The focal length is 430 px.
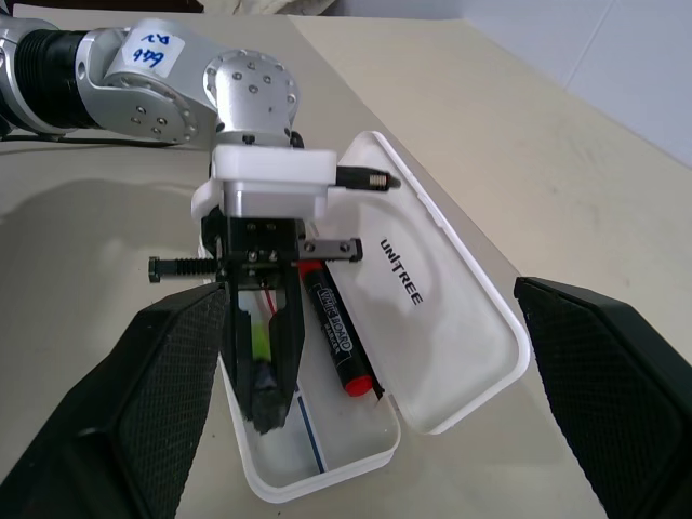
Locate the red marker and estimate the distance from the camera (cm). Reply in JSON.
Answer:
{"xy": [336, 330], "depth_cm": 26.6}

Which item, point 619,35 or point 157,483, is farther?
point 619,35

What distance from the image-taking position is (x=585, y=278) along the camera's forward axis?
36.9 cm

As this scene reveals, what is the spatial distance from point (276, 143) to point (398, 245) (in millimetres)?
93

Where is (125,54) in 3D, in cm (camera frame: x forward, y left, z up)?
(22.9, 11.7, 11.1)

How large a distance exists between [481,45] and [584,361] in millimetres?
776

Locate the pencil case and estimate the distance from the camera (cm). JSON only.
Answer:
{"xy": [454, 356], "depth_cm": 22.0}

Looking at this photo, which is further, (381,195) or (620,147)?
(620,147)

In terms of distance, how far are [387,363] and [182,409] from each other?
200 mm

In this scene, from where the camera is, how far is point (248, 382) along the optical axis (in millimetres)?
197

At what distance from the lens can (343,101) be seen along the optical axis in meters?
0.511

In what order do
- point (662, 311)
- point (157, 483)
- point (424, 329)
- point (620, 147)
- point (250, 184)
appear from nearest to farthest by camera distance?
point (157, 483), point (250, 184), point (424, 329), point (662, 311), point (620, 147)

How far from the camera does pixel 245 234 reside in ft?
0.632

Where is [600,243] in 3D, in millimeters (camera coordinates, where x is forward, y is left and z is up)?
(407, -249, 14)

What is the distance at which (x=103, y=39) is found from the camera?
0.773 ft

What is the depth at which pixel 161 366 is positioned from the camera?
67 millimetres

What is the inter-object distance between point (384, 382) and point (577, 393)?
0.638ft

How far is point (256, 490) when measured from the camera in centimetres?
21.7

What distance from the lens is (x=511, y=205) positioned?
42.8 centimetres
